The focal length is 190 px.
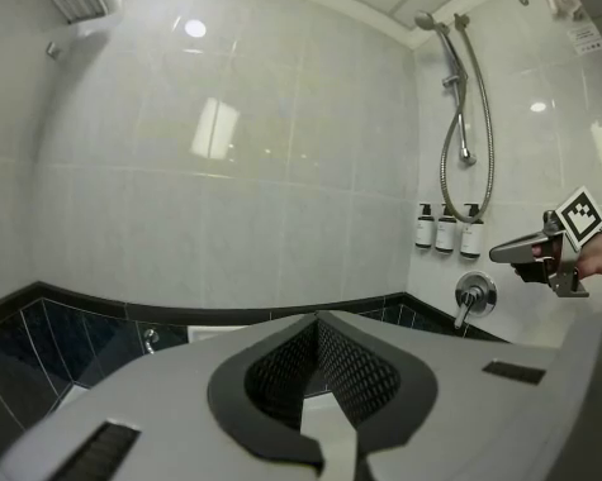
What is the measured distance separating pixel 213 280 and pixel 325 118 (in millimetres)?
626

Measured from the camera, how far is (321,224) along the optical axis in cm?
62.0

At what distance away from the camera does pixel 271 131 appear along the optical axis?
52.1 centimetres

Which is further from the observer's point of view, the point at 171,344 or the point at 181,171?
the point at 171,344

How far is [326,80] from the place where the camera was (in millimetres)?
530

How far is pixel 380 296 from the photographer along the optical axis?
0.753m

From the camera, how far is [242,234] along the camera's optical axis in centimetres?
55.6

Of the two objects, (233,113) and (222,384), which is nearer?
(222,384)

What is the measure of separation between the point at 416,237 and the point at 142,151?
37.46 inches

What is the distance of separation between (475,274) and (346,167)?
1.842 feet

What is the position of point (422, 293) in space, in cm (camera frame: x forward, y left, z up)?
(70.1, -49.4, -22.9)

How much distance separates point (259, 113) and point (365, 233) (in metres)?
0.540

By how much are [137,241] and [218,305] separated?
30.7cm

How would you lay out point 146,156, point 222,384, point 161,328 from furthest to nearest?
point 161,328 → point 146,156 → point 222,384

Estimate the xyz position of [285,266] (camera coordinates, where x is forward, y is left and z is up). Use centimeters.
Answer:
(61.2, 4.8, -8.3)

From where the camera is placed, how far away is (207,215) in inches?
20.43

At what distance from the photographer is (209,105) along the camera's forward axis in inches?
17.97

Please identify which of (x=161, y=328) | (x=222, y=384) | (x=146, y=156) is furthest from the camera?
(x=161, y=328)

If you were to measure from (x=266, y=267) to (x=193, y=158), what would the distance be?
386mm

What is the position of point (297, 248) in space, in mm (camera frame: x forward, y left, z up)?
(611, 12, -26)

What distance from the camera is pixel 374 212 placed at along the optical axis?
2.203ft

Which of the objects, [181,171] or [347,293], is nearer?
[181,171]

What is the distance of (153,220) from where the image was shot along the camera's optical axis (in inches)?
18.82
